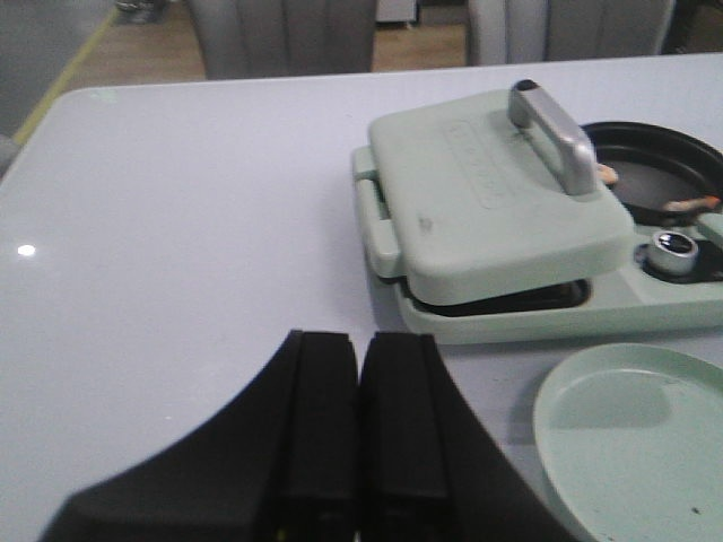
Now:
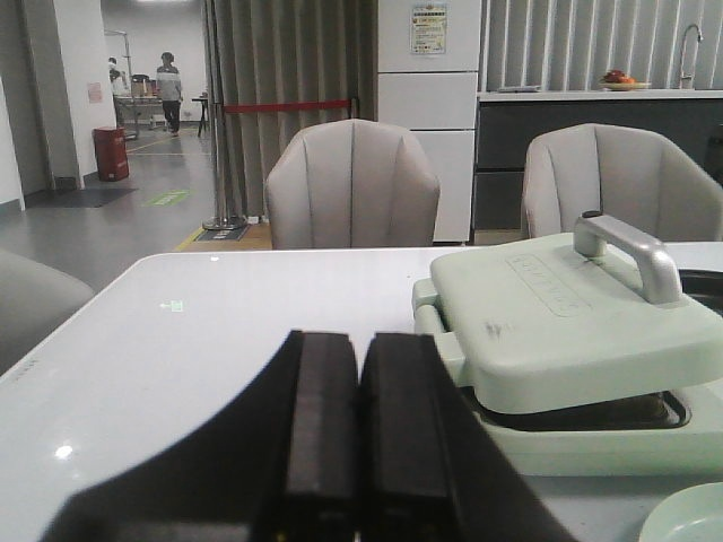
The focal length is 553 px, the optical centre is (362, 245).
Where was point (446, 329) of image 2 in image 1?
[384, 213]
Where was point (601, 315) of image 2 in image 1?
[523, 208]
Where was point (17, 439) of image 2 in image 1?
out of view
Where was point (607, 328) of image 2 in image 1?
[526, 223]
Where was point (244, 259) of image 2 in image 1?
[173, 96]
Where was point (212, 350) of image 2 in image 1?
[158, 219]
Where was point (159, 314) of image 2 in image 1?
[95, 176]
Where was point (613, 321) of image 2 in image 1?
[533, 215]
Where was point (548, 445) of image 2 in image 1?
[468, 325]
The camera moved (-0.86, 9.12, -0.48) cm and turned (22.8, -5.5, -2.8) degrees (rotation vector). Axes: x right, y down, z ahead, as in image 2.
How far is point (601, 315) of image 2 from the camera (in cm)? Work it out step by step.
Same point in image 1: (523, 208)
Lens distortion: small
Corrected for the turn = (523, 208) rotated by (-22.8, 5.5, 2.8) degrees = (591, 448)
Shift in y = 448 - 315 = 133 px
Pixels from centre = 448 - 245 = 203 px
Depth = (focal length * move down - pixels from centre * move ahead) / shift = (553 * 9.12 - 203 * (-0.48)) / 133 = (5043.36 - (-97.44)) / 133 = 5140.8 / 133 = 38.7 cm
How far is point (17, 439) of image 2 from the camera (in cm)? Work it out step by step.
Same point in image 1: out of view, so can't triangulate
Depth by eye ≈ 45.1 cm
